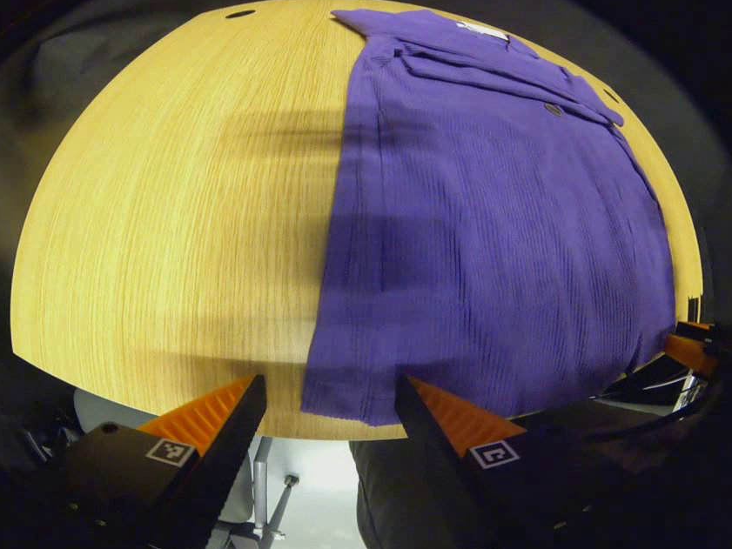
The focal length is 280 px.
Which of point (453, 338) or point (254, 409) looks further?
point (453, 338)

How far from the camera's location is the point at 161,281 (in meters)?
0.145

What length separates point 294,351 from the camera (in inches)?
5.75

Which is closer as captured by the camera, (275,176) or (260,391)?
(260,391)

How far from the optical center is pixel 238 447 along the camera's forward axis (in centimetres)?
8.7

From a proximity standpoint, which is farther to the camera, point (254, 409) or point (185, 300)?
point (185, 300)

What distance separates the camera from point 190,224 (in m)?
0.154

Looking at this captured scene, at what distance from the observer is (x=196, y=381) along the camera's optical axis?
0.137 meters

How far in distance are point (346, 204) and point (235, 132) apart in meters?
0.115

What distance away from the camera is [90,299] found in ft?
0.443

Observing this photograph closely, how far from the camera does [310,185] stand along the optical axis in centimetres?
16.6

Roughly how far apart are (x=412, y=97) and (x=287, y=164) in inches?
5.09

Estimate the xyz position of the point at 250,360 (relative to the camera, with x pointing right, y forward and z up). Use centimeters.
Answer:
(-6.5, 14.3, -5.7)

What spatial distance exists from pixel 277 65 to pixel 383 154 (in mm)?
175

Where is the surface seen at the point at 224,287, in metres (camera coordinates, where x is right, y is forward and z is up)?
(-0.083, 0.150, -0.009)

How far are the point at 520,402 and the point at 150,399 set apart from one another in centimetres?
24.8

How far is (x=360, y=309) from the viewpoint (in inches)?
5.97

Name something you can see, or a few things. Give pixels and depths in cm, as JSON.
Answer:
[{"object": "wooden table", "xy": [165, 217], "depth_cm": 15.3}, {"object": "purple garment", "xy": [487, 217], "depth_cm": 16.6}]
